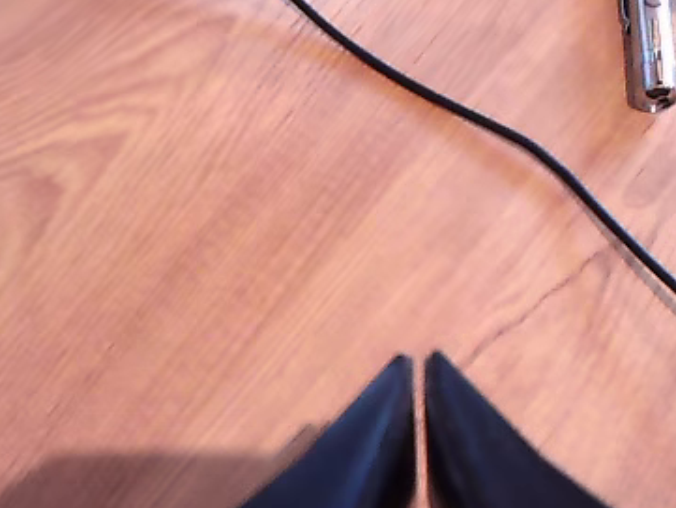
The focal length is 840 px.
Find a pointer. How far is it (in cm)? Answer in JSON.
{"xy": [643, 32], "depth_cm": 35.7}
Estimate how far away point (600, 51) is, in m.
0.365
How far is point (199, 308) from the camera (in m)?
0.289
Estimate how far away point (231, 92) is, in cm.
34.1
